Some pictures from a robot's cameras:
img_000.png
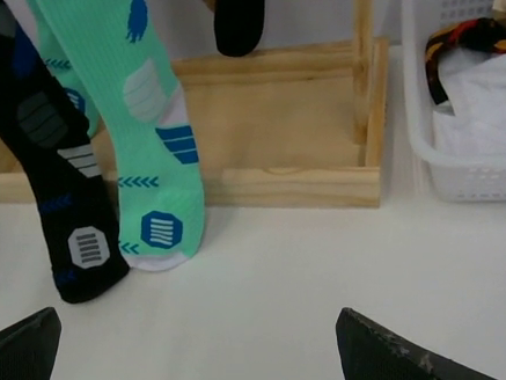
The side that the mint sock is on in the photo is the left.
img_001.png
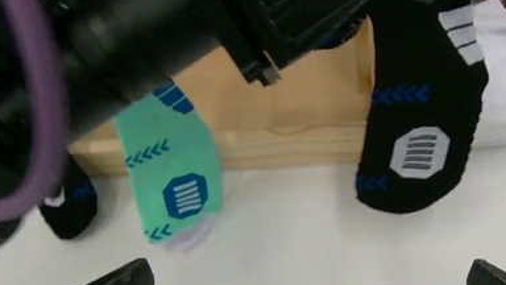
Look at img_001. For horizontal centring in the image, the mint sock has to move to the right.
